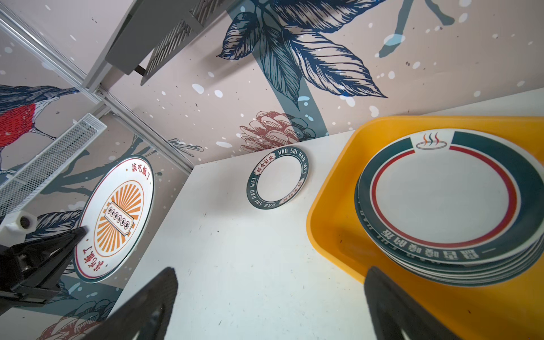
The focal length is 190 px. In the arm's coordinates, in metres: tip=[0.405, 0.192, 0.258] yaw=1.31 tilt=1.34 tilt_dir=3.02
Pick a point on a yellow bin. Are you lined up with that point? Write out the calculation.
Yellow bin: pixel (465, 309)
Spot straight below the gripper: below the picture
Gap right in the picture ≈ 0.107 m
Gap up in the picture ≈ 0.018 m
Picture right, in the arm's axes = (cos(yaw), sin(yaw)) = (cos(1.31), sin(1.31)) = (0.258, 0.966)
Picture up, in the arm's axes = (-sin(yaw), cos(yaw)) = (-0.966, 0.258)
Move = gap right × picture right + gap up × picture up = 0.107 × (0.258, 0.966) + 0.018 × (-0.966, 0.258) = (0.010, 0.108) m
Target = tip + move = (0.405, 0.192) + (0.010, 0.108) = (0.415, 0.300) m
Distance to move = √(0.010² + 0.108²) = 0.108 m
Lined up (within 0.02 m)? 0.108 ≥ 0.02, so no
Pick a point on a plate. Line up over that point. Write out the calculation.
Plate: pixel (118, 207)
Spot straight below the gripper: below the picture
Gap right in the picture ≈ -0.289 m
Gap up in the picture ≈ 0.155 m
Picture right, in the arm's axes = (cos(yaw), sin(yaw)) = (cos(1.31), sin(1.31)) = (0.258, 0.966)
Picture up, in the arm's axes = (-sin(yaw), cos(yaw)) = (-0.966, 0.258)
Move = gap right × picture right + gap up × picture up = -0.289 × (0.258, 0.966) + 0.155 × (-0.966, 0.258) = (-0.224, -0.239) m
Target = tip + move = (0.405, 0.192) + (-0.224, -0.239) = (0.181, -0.047) m
Distance to move = √((-0.224)² + (-0.239)²) = 0.328 m
Lined up before moving (within 0.02 m)? 0.328 ≥ 0.02, so no
